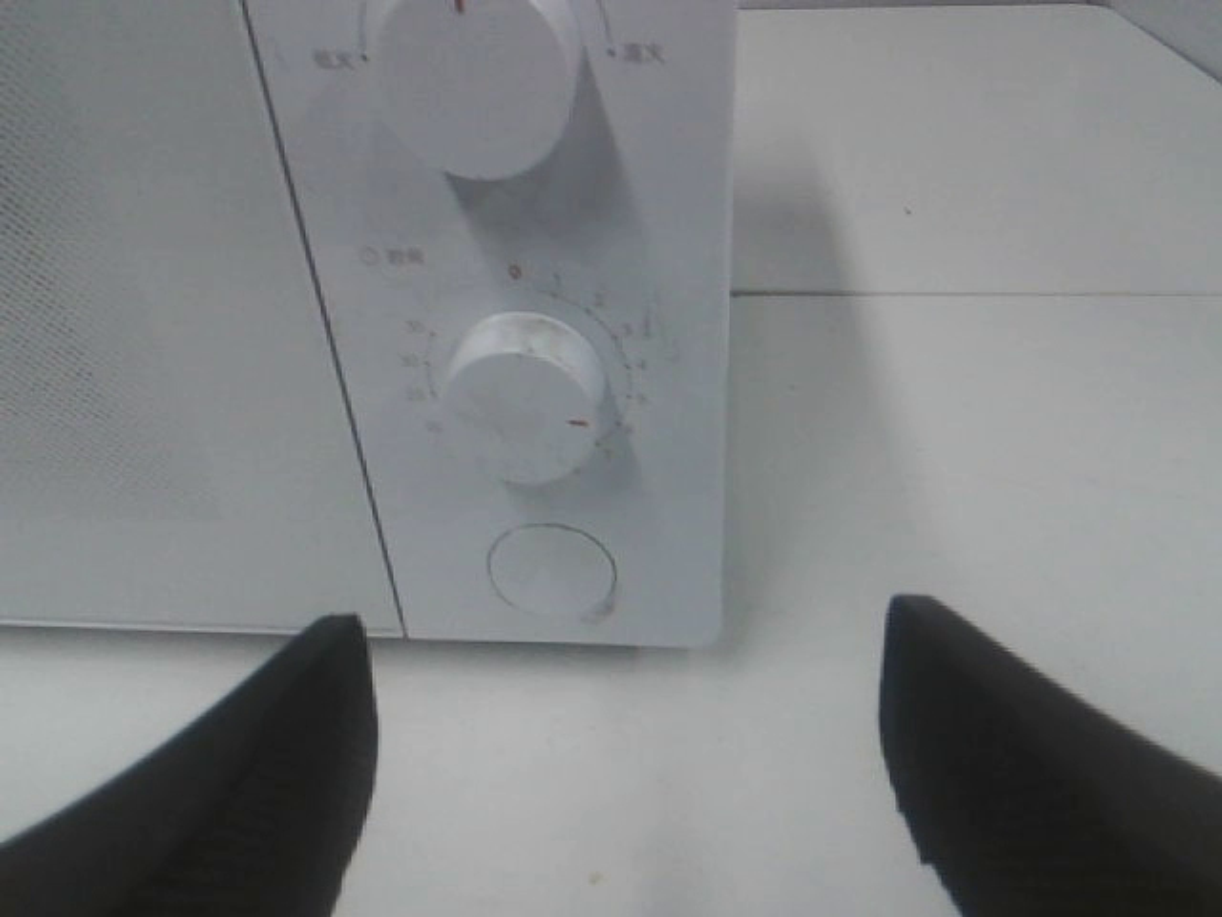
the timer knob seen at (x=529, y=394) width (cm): 3.4
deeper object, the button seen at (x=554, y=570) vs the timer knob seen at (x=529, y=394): button
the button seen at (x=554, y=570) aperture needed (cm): 3.5
